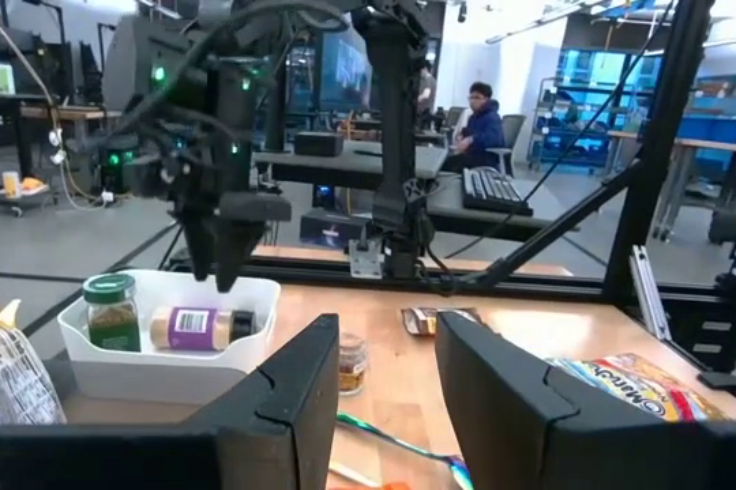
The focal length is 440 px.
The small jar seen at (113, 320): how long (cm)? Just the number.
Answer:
7.0
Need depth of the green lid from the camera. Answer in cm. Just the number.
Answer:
41.3
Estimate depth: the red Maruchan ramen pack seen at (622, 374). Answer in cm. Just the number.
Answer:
45.1
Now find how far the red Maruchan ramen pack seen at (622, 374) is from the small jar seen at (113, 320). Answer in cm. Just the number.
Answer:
50.6
